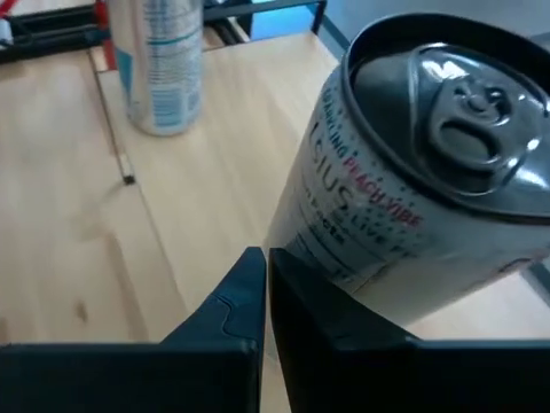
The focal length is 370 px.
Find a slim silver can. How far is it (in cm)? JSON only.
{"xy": [155, 24], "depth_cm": 18.8}
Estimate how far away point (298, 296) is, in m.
0.074
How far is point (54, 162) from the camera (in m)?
0.419
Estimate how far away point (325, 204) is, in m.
0.093
